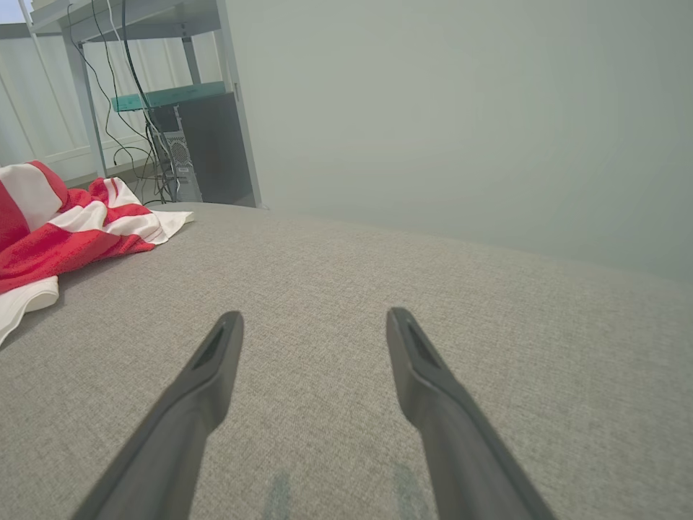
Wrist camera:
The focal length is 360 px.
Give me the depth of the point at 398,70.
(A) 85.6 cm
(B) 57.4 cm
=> B
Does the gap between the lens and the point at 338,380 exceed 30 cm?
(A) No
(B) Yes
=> A
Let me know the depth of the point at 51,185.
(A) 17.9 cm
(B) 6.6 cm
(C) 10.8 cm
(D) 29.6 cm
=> D
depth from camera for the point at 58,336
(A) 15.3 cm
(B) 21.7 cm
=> B
